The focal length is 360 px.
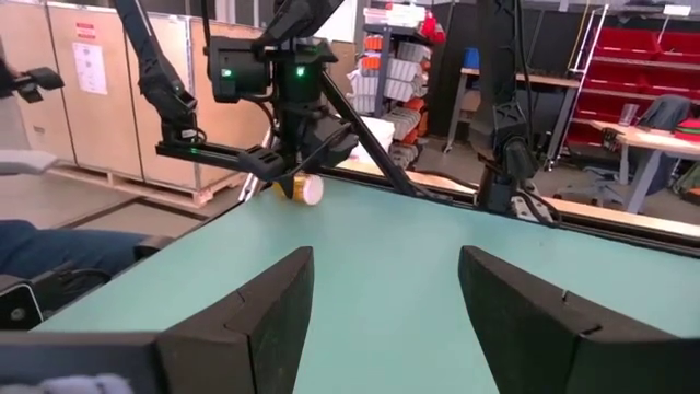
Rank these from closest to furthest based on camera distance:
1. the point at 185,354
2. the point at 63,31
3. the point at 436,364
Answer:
the point at 185,354 → the point at 436,364 → the point at 63,31

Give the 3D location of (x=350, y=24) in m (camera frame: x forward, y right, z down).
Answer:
(2.842, -0.006, -1.404)

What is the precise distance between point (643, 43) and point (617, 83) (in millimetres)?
406

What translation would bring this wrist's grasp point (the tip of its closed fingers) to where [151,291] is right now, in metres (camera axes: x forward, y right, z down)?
(0.217, -0.196, 0.068)

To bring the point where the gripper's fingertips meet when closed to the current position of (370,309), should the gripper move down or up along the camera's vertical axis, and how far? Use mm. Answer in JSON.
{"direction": "down", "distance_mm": 87}

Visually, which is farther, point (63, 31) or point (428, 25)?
point (428, 25)

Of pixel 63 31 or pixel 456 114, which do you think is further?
pixel 456 114

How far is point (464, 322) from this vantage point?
1.089 ft

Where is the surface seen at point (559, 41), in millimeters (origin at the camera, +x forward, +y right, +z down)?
(3512, 2086, -1580)

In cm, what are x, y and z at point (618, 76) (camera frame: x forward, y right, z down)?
(350.7, 267.7, -122.9)

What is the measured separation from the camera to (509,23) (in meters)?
0.46

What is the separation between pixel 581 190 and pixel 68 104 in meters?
3.78

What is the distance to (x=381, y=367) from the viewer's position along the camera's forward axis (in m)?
0.28

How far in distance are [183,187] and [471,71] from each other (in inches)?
122.08

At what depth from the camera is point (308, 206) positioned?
53.0 cm

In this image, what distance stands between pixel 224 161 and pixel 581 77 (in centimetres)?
400.3

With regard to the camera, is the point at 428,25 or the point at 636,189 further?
the point at 428,25

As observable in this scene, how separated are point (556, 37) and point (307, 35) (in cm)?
400.1

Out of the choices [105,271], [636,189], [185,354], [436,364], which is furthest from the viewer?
[636,189]

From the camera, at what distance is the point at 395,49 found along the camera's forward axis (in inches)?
100.47

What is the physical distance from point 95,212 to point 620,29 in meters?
4.68

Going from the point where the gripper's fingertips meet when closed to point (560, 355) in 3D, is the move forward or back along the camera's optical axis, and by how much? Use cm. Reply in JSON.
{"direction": "back", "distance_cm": 4.8}

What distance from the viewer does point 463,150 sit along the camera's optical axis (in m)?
4.02

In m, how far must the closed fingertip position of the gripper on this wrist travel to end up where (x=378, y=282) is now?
0.28

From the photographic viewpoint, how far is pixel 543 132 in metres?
3.60

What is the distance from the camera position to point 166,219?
2.08 metres

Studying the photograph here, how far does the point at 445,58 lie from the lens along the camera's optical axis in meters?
3.84
